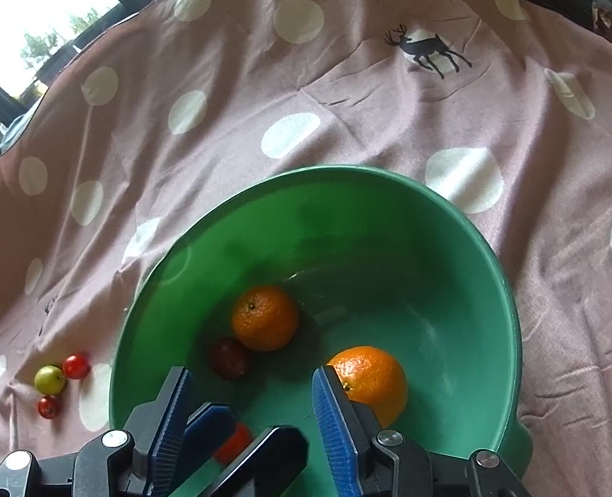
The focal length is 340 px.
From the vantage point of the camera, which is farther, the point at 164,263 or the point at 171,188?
the point at 171,188

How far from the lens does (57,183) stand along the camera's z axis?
1.467 ft

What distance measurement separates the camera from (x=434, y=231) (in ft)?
0.499

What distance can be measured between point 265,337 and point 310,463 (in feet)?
0.263

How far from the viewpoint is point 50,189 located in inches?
17.69

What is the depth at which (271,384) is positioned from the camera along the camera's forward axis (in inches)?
7.97

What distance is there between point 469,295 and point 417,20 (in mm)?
361

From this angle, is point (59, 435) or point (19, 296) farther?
point (19, 296)

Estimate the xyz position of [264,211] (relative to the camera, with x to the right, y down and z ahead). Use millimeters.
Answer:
(-25, -23, 206)

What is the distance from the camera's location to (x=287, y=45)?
384 millimetres

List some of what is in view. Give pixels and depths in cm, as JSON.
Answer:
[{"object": "dark red fruit", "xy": [228, 357], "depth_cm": 20.6}]

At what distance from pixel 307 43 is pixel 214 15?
153mm

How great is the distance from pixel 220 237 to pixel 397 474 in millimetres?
176

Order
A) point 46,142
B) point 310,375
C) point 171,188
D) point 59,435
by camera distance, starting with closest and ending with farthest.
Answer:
point 310,375, point 59,435, point 171,188, point 46,142

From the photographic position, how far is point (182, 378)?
98 mm

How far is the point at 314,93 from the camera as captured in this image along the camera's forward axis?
0.362 m

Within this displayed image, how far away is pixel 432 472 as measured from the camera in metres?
0.067

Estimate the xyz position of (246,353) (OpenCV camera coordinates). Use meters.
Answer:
(-0.038, 0.067, 0.209)
